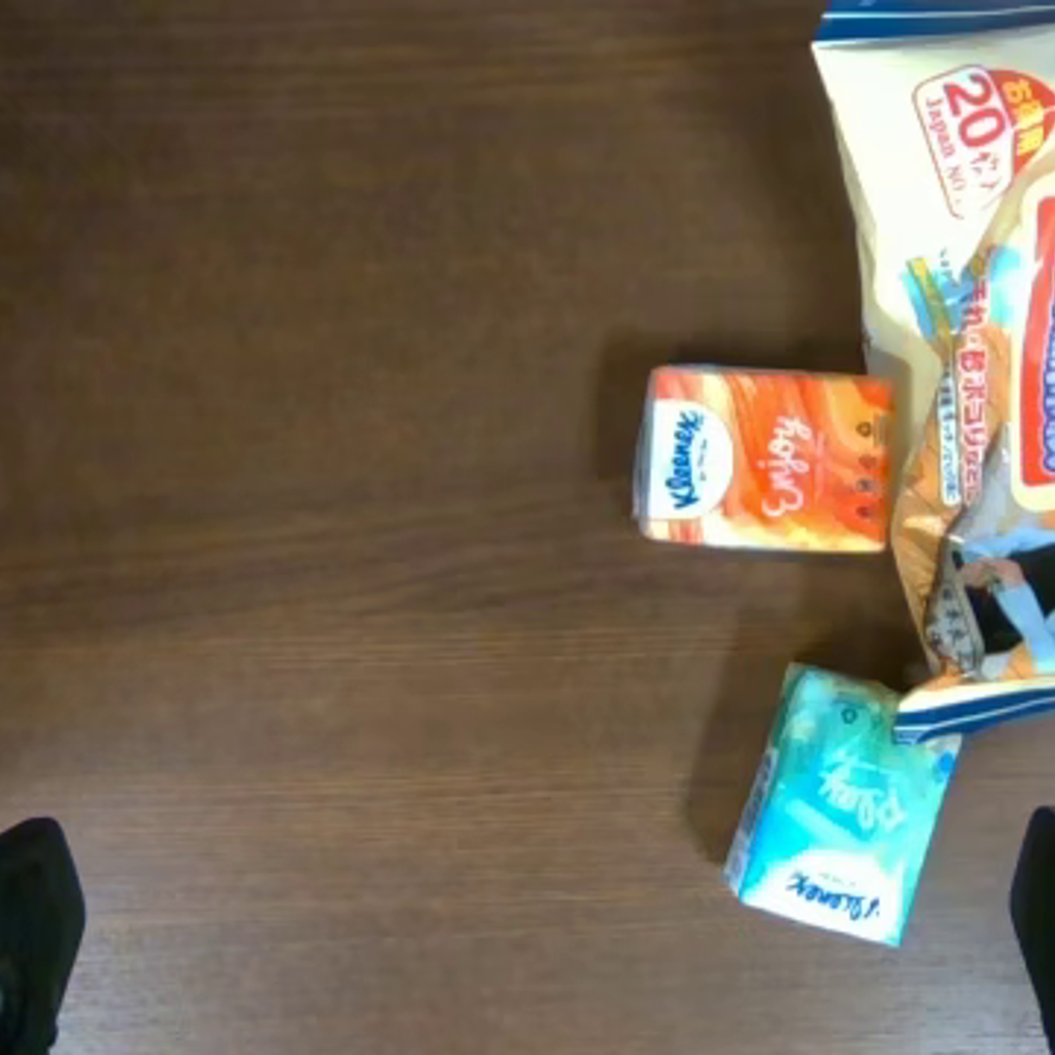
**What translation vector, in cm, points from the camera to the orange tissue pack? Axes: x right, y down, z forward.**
(6.4, -2.1, 29.1)

